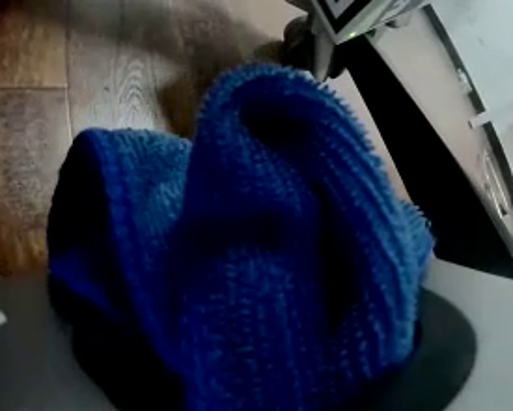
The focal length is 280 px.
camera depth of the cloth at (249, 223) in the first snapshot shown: 6.9 cm
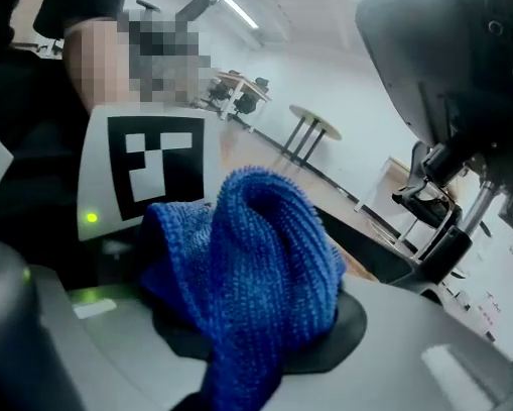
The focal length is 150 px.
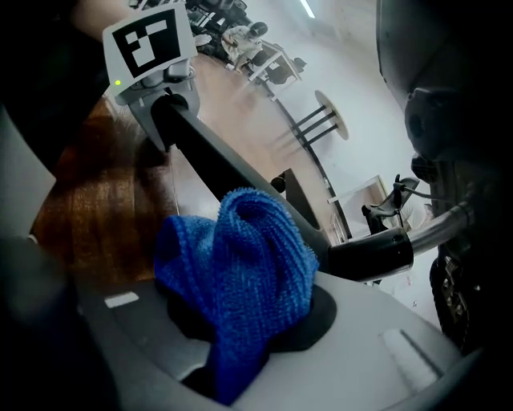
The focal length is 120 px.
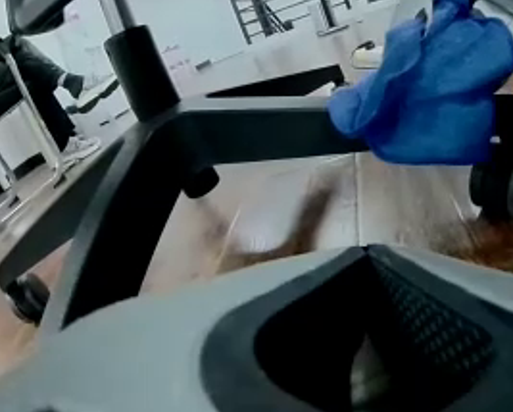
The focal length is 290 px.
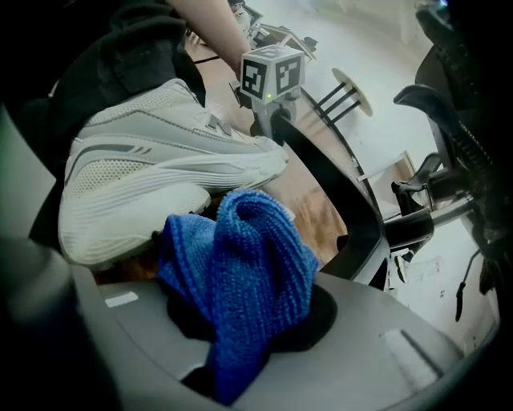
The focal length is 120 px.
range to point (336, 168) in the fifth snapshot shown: 17.8 cm
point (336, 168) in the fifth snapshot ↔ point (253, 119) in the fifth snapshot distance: 31.1 cm
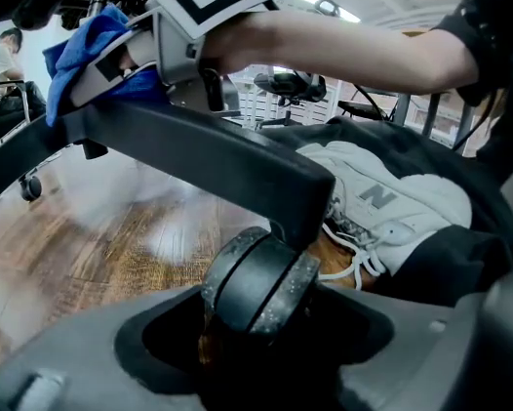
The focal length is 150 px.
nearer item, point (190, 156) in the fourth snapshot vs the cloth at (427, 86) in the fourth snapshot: the cloth at (427, 86) in the fourth snapshot
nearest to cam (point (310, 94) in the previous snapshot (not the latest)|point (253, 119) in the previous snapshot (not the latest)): point (253, 119) in the previous snapshot (not the latest)
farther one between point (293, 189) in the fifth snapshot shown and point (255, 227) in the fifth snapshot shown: point (293, 189) in the fifth snapshot shown
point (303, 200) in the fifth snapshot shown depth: 32.0 cm
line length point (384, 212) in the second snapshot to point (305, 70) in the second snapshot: 313.7 cm
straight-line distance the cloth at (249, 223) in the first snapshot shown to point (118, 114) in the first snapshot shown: 15.0 cm
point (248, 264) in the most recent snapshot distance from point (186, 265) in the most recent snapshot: 8.5 cm
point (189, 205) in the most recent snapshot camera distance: 19.9 cm
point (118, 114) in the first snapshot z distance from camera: 17.2 cm
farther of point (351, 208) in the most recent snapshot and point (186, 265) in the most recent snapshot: point (351, 208) in the most recent snapshot
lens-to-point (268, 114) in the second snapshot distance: 285.1 cm
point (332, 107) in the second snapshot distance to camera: 223.2 cm
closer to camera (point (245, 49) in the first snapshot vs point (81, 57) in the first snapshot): point (81, 57) in the first snapshot
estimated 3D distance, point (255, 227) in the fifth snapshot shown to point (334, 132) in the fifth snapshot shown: 256.3 cm
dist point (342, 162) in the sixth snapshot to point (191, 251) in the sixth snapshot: 19.6 cm
